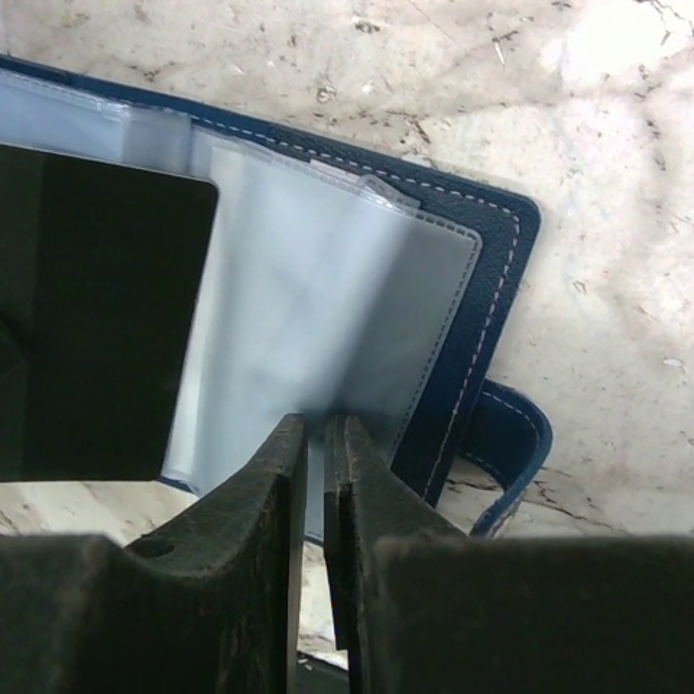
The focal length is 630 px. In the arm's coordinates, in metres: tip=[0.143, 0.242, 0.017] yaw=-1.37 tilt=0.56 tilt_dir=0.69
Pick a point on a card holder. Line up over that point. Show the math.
Card holder: pixel (352, 328)
Spot straight below the gripper: (331, 414)
Gap right in the image ≈ 0.007 m
Gap up in the image ≈ 0.025 m
Image right, in the arm's axes = (cos(yaw), sin(yaw)) = (cos(-1.37), sin(-1.37)) = (0.199, -0.980)
Image up, in the arm's axes = (-sin(yaw), cos(yaw)) = (0.980, 0.199)
Move = gap right * image right + gap up * image up = 0.007 * (0.199, -0.980) + 0.025 * (0.980, 0.199) = (0.026, -0.002) m
Goal = tip + move = (0.143, 0.242) + (0.026, -0.002) = (0.169, 0.240) m
Length of the move = sqrt(0.026^2 + (-0.002)^2) = 0.026 m
Lined up before the move (within 0.02 m)? 0.026 >= 0.02, so no
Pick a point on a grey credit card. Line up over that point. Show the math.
Grey credit card: pixel (71, 237)
Spot straight below the gripper: (331, 414)
Gap right in the image ≈ -0.050 m
Gap up in the image ≈ 0.045 m
Image right, in the arm's axes = (cos(yaw), sin(yaw)) = (cos(-1.37), sin(-1.37)) = (0.199, -0.980)
Image up, in the arm's axes = (-sin(yaw), cos(yaw)) = (0.980, 0.199)
Move = gap right * image right + gap up * image up = -0.050 * (0.199, -0.980) + 0.045 * (0.980, 0.199) = (0.034, 0.058) m
Goal = tip + move = (0.143, 0.242) + (0.034, 0.058) = (0.177, 0.300) m
Length of the move = sqrt(0.034^2 + 0.058^2) = 0.067 m
Lined up before the move (within 0.02 m)? 0.067 >= 0.02, so no
